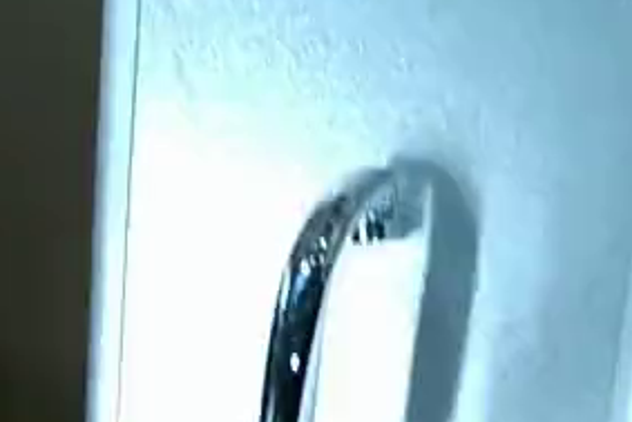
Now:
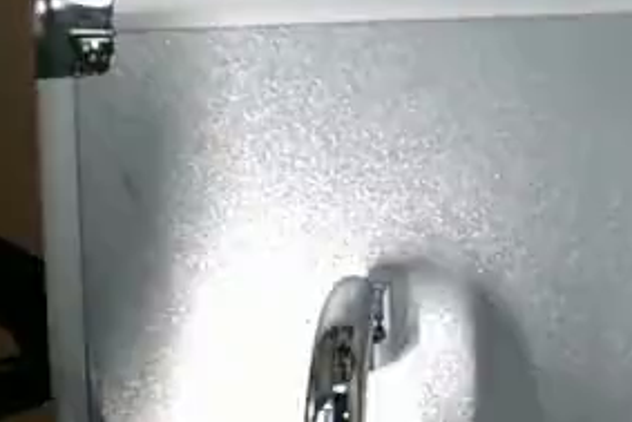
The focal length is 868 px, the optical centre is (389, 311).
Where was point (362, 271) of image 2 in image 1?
[374, 161]
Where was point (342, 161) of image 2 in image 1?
[367, 68]
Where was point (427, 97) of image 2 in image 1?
[443, 20]
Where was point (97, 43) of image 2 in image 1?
out of view
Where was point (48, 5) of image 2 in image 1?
out of view
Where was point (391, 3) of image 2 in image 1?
out of view
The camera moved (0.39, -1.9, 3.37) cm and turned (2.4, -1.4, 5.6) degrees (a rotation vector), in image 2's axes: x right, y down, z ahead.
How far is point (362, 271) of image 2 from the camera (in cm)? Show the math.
Same point in image 1: (374, 161)
Lens distortion: small
Corrected for the turn = (374, 161) rotated by (-2.4, 1.4, -5.6) degrees = (383, 199)
Parallax in y = 199 - 271 = -72 px
Pixels from centre = 199 - 311 = -112 px
Depth = (focal length * move down - pixels from centre * move ahead) / parallax = (868 * (-1.9) - (-112) * 3.37) / (-72) = (-1649.2 - (-377.44)) / (-72) = -1271.76 / (-72) = 17.7 cm
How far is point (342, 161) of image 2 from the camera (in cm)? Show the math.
Same point in image 1: (367, 68)
Lens distortion: small
Corrected for the turn = (367, 68) rotated by (-2.4, 1.4, -5.6) degrees = (367, 109)
Parallax in y = 109 - 161 = -52 px
Pixels from centre = 109 - 311 = -202 px
Depth = (focal length * move down - pixels from centre * move ahead) / parallax = (868 * (-1.9) - (-202) * 3.37) / (-52) = (-1649.2 - (-680.74)) / (-52) = -968.46 / (-52) = 18.6 cm
